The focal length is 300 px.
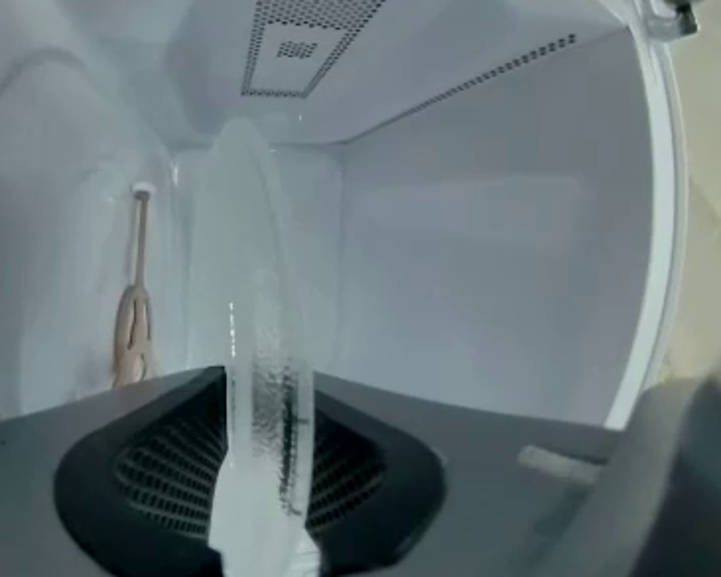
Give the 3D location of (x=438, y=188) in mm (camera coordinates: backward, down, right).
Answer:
(-194, -62, 52)

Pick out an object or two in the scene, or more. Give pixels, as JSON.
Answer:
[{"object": "clear glass turntable plate", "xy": [259, 318]}, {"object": "small tan hub", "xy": [132, 318]}]

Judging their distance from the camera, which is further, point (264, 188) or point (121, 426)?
point (264, 188)

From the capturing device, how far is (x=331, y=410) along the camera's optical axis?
0.286 ft

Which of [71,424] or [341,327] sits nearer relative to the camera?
[71,424]

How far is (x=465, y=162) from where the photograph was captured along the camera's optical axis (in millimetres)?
169

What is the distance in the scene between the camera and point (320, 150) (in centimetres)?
28.0

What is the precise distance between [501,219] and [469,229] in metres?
0.023

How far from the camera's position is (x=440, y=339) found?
201 millimetres

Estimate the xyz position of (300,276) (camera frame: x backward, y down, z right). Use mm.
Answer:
(-310, -11, -61)

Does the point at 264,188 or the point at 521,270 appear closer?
the point at 521,270

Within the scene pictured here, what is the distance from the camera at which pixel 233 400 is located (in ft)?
0.324

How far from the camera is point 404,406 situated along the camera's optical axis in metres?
0.090

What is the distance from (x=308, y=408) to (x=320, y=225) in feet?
0.777

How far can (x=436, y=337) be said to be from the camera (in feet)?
0.671

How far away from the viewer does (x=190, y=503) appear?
0.264 ft

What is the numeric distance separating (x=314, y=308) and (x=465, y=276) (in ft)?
0.601
